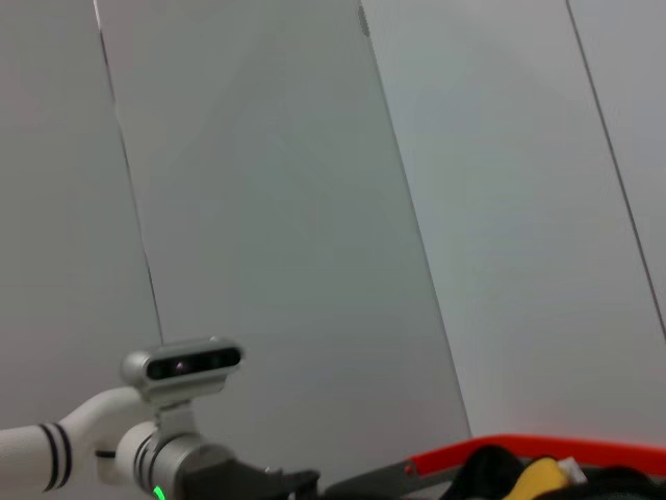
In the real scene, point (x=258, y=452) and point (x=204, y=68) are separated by 49.7 cm, point to point.
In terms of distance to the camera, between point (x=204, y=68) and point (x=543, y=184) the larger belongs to point (x=204, y=68).
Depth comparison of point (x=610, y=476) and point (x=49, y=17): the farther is point (x=49, y=17).
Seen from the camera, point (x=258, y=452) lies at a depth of 78.3 cm.
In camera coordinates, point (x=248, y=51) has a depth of 85.1 cm.
